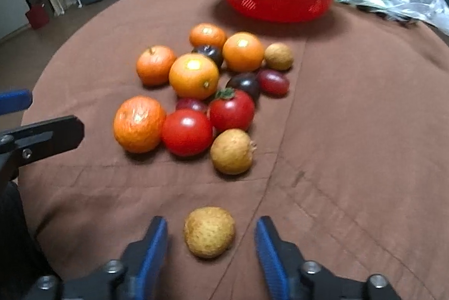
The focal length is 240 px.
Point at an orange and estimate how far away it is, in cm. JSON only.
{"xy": [139, 118], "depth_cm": 15.5}
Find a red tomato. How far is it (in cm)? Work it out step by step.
Location: (186, 130)
Opposite edges: (161, 132), (212, 132)
Size in pixels = 212 - 161 = 51 px
Physical size ≈ 3.5 cm
Distance = focal length × physical size / size in pixels = 240 × 3.5 / 51 = 16.5 cm
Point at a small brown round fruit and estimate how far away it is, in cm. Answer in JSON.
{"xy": [210, 226], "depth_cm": 12.1}
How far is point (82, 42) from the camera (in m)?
0.314
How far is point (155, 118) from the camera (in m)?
0.156
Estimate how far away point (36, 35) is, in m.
1.842
